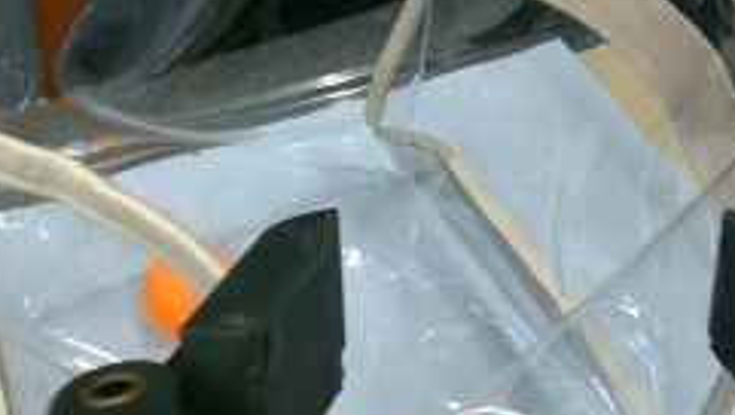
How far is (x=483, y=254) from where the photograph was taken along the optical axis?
0.34 meters

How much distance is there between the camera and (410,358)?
305mm

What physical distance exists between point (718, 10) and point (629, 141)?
211 millimetres

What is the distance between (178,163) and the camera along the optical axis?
1.259 feet

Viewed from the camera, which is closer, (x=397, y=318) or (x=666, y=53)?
(x=666, y=53)

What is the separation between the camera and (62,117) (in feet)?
0.83

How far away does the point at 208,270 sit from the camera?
124 millimetres

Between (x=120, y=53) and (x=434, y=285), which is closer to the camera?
(x=120, y=53)

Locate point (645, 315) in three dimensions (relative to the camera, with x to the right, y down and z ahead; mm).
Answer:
(134, 52, 303)

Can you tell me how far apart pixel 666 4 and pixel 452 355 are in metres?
0.18

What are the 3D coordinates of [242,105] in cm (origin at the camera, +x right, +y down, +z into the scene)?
(-5.7, -4.8, 32.5)

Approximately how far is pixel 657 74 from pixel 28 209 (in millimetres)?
314

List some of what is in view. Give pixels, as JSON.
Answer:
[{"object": "bag", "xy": [620, 50]}]

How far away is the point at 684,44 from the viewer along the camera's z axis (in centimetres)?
20.3

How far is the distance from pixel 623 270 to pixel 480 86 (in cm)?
15.5

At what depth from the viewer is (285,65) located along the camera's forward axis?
0.973 ft

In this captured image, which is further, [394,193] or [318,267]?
[394,193]

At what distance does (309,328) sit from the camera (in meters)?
0.08
